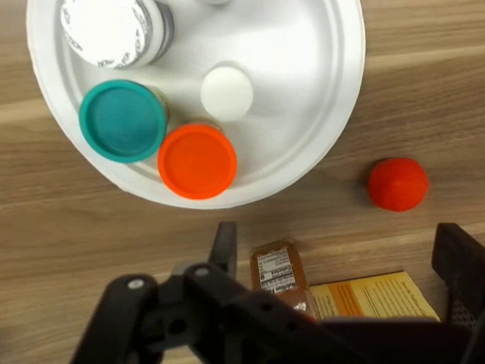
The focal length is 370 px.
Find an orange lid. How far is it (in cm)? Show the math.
Position in the image: (196, 155)
Opposite edges: (157, 161), (236, 161)
Size in the image = 236 − 157 = 79 px
Actual size ≈ 5.0 cm
Depth = focal length × actual size / size in the image = 370 × 5.0 / 79 = 23.4 cm
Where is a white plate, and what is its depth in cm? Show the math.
Position in the image: (291, 41)
Opposite edges: (48, 104), (354, 104)
Size in the image = 354 − 48 = 306 px
Actual size ≈ 21.0 cm
Depth = focal length × actual size / size in the image = 370 × 21.0 / 306 = 25.4 cm
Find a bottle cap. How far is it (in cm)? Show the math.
Position in the image: (122, 112)
Opposite edges: (104, 156), (140, 85)
Size in the image = √((140 − 104)² + (156 − 85)²) = 80 px
Actual size ≈ 5.0 cm
Depth = focal length × actual size / size in the image = 370 × 5.0 / 80 = 23.1 cm
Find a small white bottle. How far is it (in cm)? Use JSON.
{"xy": [117, 31], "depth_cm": 17.5}
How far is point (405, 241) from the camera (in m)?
0.344
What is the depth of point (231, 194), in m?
0.288
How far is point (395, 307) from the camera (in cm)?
31.6
